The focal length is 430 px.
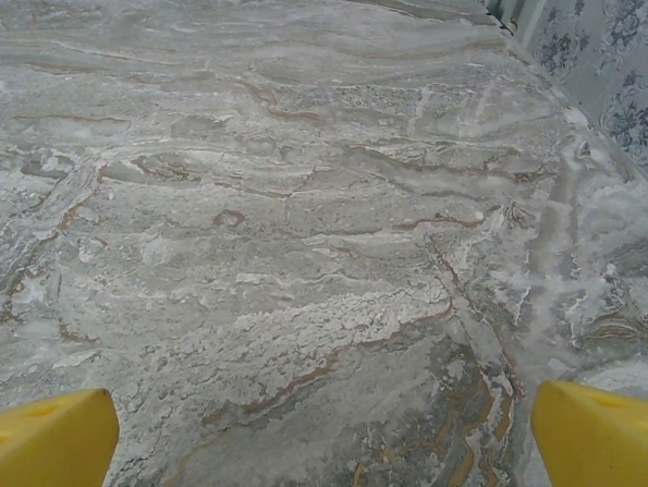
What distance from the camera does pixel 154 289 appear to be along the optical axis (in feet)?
0.580

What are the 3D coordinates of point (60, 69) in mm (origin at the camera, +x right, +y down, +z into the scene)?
(-176, -117, 281)

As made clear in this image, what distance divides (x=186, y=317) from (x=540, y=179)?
198 millimetres

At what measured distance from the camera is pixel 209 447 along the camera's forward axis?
0.139 metres

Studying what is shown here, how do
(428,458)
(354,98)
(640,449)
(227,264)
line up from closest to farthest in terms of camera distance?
(640,449) < (428,458) < (227,264) < (354,98)

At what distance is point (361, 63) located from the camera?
306mm

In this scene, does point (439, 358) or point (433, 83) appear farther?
point (433, 83)

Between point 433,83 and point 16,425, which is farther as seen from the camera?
point 433,83

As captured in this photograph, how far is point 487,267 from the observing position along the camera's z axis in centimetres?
19.4

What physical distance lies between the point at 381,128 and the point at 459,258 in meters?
0.102

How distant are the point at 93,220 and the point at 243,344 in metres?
0.099

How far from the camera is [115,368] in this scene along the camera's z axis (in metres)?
0.154

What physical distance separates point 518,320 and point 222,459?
0.127m

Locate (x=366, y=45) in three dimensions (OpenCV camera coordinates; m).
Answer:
(0.032, -0.152, 0.325)

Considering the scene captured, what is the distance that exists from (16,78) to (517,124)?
1.057 ft

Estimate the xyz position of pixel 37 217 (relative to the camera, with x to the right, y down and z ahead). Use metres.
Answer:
(-0.135, -0.012, 0.198)

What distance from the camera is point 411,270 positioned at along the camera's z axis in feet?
0.625

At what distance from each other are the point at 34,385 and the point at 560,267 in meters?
0.221

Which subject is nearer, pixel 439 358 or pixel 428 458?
pixel 428 458

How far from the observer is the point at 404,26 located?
1.148 ft

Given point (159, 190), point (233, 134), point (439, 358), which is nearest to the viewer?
point (439, 358)

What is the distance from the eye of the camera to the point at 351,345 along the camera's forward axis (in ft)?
0.543

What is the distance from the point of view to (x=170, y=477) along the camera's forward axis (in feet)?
0.436
